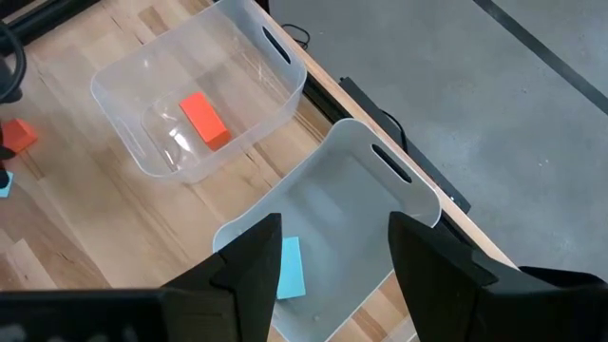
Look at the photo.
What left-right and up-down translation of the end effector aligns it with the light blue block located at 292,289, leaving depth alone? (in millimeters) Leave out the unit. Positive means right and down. (-30, +172)
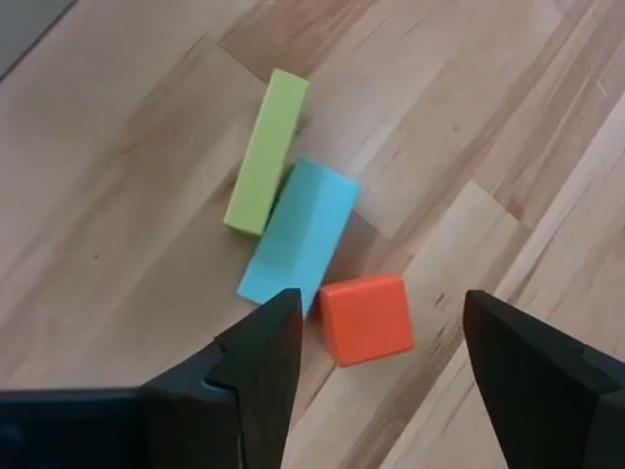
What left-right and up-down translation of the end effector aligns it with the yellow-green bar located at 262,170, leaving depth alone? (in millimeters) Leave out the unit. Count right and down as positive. (-44, -26)
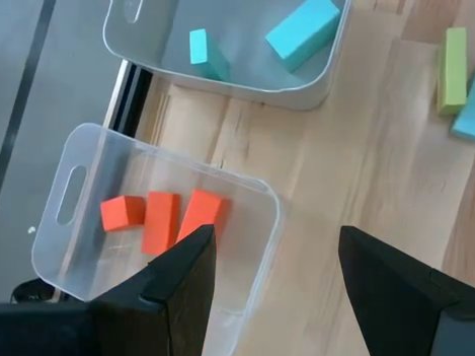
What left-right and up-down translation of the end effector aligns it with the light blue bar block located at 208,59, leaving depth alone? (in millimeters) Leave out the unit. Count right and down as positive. (-51, -61)
